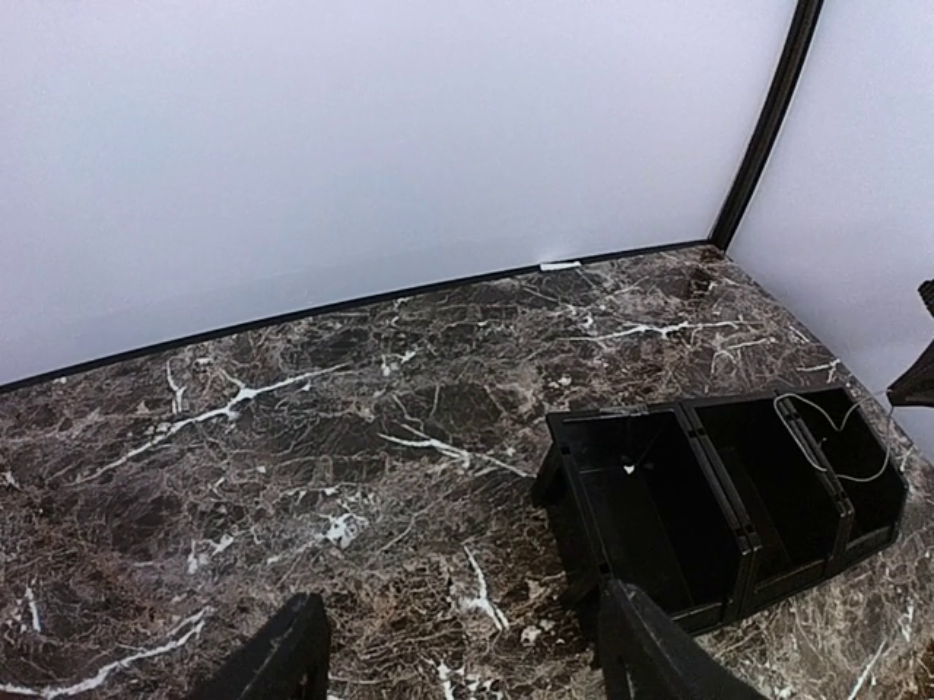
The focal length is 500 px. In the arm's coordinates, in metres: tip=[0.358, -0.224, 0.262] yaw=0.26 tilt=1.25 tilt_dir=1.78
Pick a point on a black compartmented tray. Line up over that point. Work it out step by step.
Black compartmented tray: pixel (639, 514)
Spot straight below the gripper: below the image
Gap right in the image: about 0.185 m
Gap up in the image: about 0.162 m
Image right, in the arm's axes = (cos(yaw), sin(yaw)) = (cos(0.26), sin(0.26)) = (0.966, 0.257)
Image up, in the arm's axes = (-sin(yaw), cos(yaw)) = (-0.257, 0.966)
Move = gap right * image right + gap up * image up = 0.185 * (0.966, 0.257) + 0.162 * (-0.257, 0.966) = (0.137, 0.204) m
New position = tip + move = (0.358, -0.224) + (0.137, 0.204) = (0.495, -0.020) m
Length of the move = sqrt(0.137^2 + 0.204^2) = 0.246 m
Lined up to begin with (within 0.02 m)? 0.246 >= 0.02, so no
